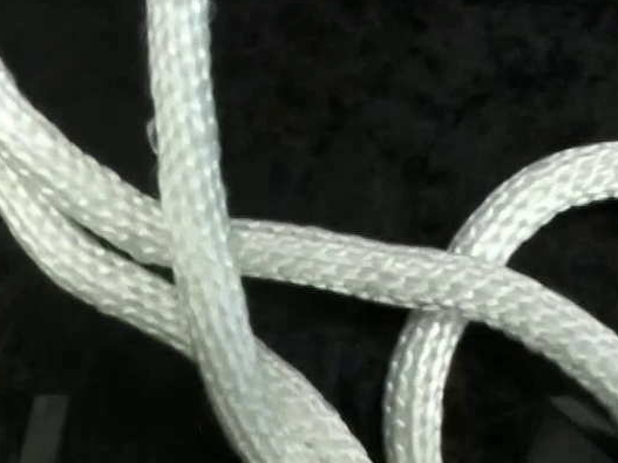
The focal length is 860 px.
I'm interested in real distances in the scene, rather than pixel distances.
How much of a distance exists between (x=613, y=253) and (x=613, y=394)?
0.138 feet

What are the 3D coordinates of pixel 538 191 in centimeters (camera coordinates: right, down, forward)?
(5.3, -0.9, 21.9)

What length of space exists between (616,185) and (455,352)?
53 mm

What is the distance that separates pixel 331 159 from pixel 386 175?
0.56 inches

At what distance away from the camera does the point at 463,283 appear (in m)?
0.204

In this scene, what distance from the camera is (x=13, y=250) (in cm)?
19.9

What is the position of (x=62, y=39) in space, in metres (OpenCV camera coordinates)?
(-0.058, -0.046, 0.200)

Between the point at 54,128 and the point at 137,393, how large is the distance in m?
0.068

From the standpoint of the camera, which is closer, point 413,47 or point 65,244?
point 65,244

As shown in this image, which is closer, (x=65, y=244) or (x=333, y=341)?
(x=65, y=244)

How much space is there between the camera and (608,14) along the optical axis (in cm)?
23.2

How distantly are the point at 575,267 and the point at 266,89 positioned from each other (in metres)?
0.090

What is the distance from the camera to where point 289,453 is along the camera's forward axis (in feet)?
0.638

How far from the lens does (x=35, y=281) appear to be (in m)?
0.200

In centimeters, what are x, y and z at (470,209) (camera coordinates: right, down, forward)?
(3.9, -0.5, 22.5)

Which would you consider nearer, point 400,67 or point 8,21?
point 8,21

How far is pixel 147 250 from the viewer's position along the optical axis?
19.6cm

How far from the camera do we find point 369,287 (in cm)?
20.5

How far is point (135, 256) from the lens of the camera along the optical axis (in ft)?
0.648

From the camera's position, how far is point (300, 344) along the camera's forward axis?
0.216m

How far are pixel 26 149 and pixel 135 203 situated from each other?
0.090 feet
